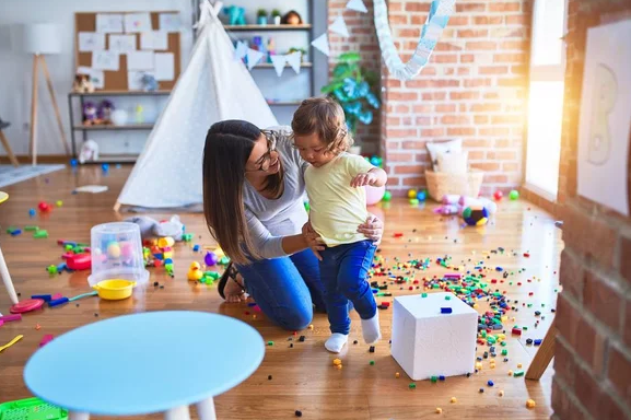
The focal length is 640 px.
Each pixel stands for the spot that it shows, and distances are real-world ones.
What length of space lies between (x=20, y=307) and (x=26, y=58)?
16.1 ft

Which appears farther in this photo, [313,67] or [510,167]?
[313,67]

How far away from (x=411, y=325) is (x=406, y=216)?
2176 millimetres

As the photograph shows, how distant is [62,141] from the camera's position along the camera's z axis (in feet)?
21.7

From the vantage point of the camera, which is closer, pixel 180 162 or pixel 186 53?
pixel 180 162

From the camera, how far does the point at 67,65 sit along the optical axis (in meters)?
6.52

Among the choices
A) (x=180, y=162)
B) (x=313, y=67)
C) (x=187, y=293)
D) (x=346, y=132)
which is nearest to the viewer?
(x=346, y=132)

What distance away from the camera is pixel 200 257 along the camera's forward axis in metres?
3.07

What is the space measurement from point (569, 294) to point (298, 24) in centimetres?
534

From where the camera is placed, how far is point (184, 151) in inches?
162

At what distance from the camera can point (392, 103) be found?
4.40 metres

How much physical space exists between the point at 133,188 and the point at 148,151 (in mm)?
256

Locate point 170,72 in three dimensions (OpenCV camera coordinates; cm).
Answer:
(-148, -140, 650)

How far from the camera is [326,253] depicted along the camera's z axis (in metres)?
1.91

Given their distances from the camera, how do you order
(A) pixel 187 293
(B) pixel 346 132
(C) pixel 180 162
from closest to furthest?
(B) pixel 346 132 < (A) pixel 187 293 < (C) pixel 180 162

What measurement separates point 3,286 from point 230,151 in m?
1.46

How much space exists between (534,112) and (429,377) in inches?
119

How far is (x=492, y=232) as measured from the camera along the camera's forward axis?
3444mm

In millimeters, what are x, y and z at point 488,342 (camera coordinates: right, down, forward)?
(544, 418, 2006)

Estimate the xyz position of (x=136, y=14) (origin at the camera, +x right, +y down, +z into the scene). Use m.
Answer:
(-1.80, -1.96, 6.41)

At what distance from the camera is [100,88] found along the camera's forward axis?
6526 millimetres

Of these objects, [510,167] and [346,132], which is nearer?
[346,132]

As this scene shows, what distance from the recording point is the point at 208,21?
4165mm
